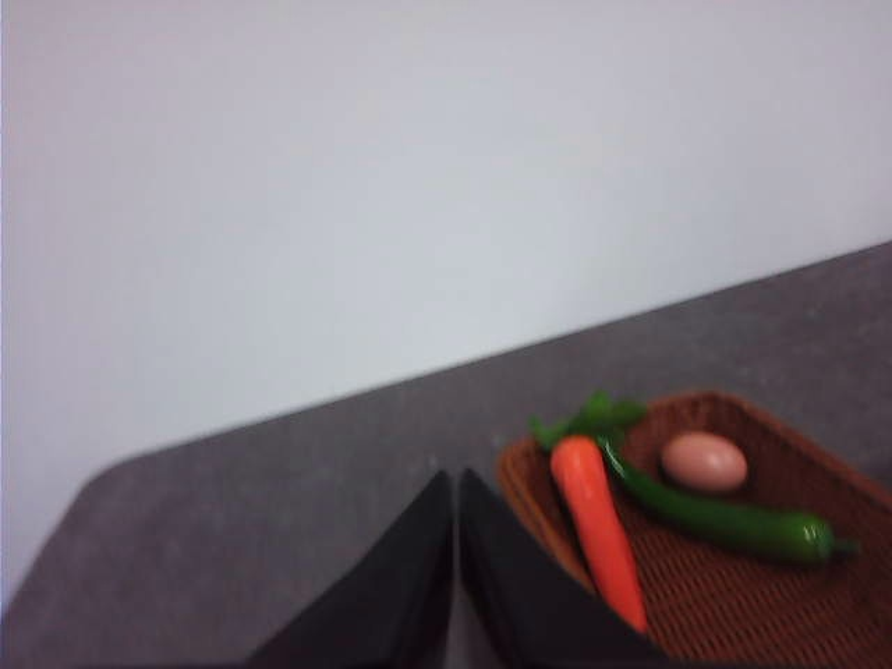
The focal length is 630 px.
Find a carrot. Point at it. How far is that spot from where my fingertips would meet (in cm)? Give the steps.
Where the fingertips would meet: at (461, 487), depth ≈ 12.3 cm
Carrot: at (600, 524), depth ≈ 40.6 cm
Ahead = object depth − fingertip depth = 40.6 − 12.3 = 28.3 cm
Right of the fingertips ≈ 9.1 cm
Down from the fingertips ≈ 9.2 cm
Total distance = √(ahead² + right² + down²) = √(28.3² + 9.1² + 9.2²) = 31.1 cm
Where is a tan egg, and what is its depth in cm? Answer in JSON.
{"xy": [704, 463], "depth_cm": 44.8}
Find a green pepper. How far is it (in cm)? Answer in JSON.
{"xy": [725, 519], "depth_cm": 40.4}
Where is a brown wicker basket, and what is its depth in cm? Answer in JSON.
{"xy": [781, 586], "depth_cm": 37.9}
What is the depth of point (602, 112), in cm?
73.2
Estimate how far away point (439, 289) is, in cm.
76.0
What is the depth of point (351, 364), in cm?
76.9
